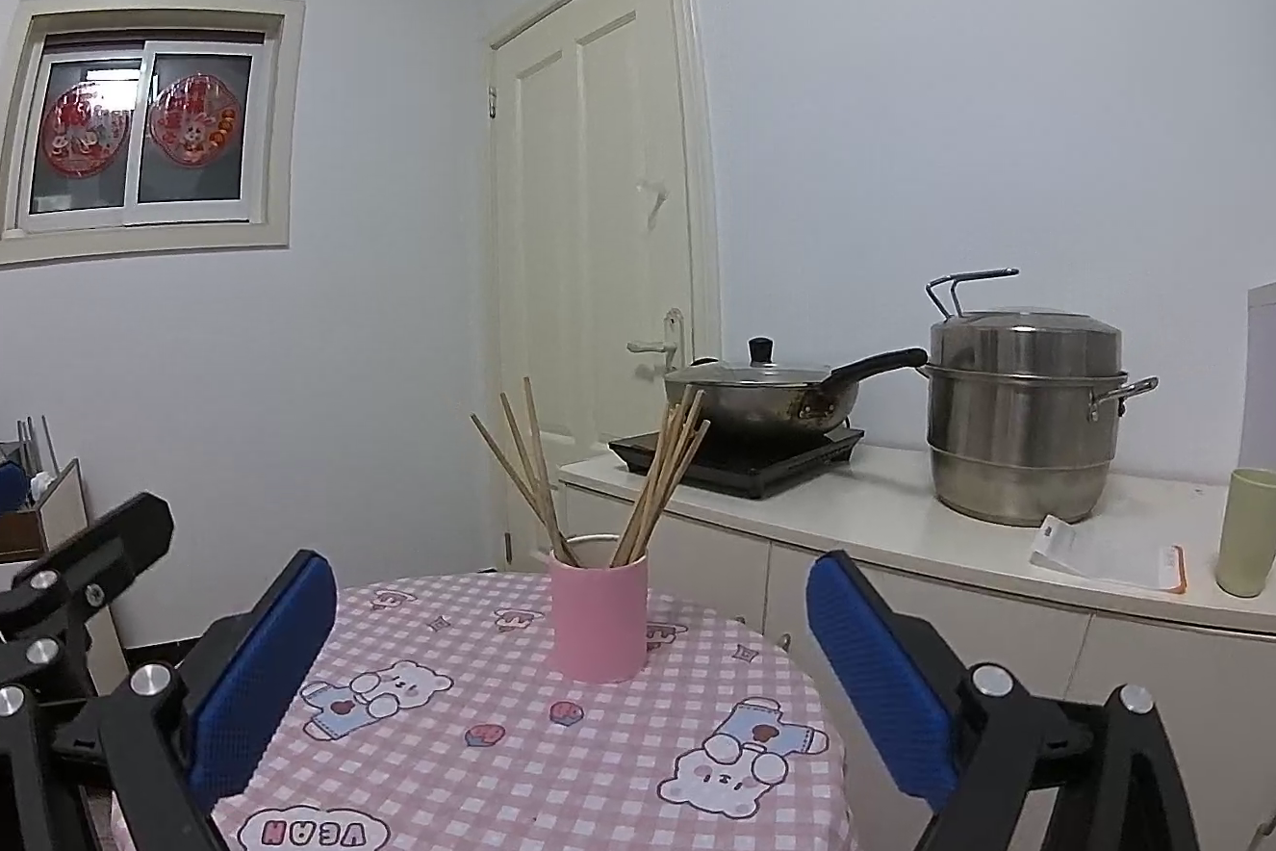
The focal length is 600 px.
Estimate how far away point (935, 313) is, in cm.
88.2
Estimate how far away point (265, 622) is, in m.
0.086
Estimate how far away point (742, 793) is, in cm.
30.1
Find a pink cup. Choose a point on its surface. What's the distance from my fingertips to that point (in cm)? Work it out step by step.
Where the fingertips would meet: pixel (574, 550), depth ≈ 12.9 cm
Pink cup: pixel (597, 603), depth ≈ 44.3 cm
Forward = object depth - fingertip depth = 44.3 - 12.9 = 31.4 cm
Right of the fingertips ≈ 2.0 cm
Down from the fingertips ≈ 13.2 cm
Distance = sqrt(forward^2 + right^2 + down^2) = sqrt(31.4^2 + 2.0^2 + 13.2^2) = 34.1 cm
